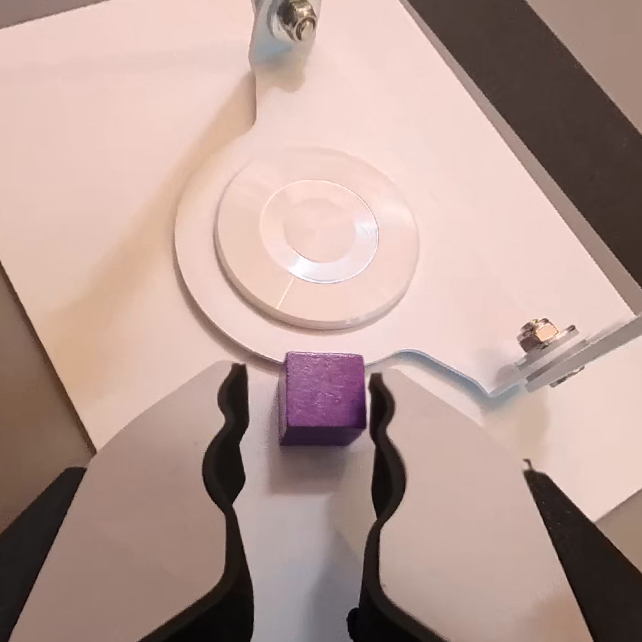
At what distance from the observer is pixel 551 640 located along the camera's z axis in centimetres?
6.1

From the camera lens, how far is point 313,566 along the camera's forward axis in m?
0.132

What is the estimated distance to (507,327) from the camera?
0.171 m

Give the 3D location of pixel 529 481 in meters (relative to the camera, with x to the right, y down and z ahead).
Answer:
(0.035, 0.028, 0.088)

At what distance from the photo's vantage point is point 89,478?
0.086 meters

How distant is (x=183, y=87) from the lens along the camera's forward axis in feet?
0.637

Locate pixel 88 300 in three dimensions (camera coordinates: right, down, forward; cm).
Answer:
(-6.6, -0.4, 15.5)

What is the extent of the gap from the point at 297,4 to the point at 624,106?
136mm

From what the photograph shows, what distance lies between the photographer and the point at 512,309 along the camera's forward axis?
175 millimetres

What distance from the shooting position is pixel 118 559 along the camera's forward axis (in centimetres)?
7.0

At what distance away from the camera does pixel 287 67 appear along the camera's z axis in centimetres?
19.9

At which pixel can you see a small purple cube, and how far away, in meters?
(321,399), 0.131 meters
